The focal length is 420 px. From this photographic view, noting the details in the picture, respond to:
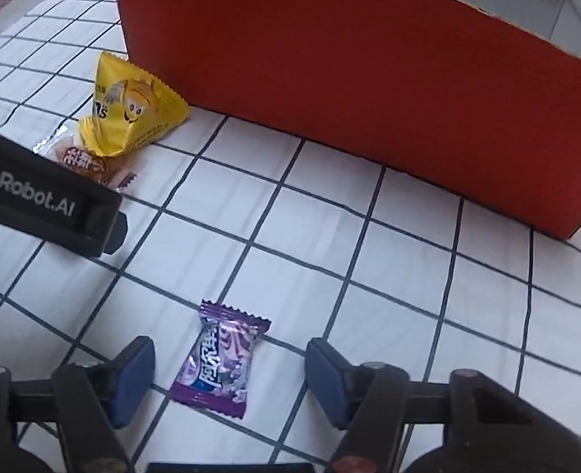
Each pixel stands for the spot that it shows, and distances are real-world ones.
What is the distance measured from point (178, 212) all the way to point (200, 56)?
8.5cm

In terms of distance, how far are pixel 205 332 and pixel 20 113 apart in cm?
20.3

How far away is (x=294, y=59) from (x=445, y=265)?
122 millimetres

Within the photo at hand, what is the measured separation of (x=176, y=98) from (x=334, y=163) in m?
0.10

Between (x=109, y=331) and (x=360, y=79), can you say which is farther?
(x=360, y=79)

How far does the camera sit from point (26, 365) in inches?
5.92

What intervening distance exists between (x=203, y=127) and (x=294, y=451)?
0.580 ft

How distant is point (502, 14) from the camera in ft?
0.98

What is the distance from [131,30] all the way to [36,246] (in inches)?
5.08

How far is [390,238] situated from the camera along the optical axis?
20.3 cm

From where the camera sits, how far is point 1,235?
0.603 feet

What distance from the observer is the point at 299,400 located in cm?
15.8

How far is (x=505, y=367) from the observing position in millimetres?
171

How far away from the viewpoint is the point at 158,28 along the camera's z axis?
0.649 feet

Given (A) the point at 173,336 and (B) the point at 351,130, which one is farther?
(B) the point at 351,130

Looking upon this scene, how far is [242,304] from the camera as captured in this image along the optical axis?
178 millimetres

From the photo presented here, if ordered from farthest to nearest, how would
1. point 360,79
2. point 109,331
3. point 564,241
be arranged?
point 564,241 > point 360,79 > point 109,331

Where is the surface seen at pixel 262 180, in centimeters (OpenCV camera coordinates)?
(-1.4, -2.9, 21.6)

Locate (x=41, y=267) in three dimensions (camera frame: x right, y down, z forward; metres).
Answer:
(-0.118, 0.014, 0.177)

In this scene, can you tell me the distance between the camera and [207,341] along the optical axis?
159 mm

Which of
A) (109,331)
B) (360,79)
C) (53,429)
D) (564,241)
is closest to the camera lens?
(53,429)

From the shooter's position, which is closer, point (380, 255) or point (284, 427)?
point (284, 427)

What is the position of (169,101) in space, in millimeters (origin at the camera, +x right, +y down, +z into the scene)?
(-66, -76, 222)
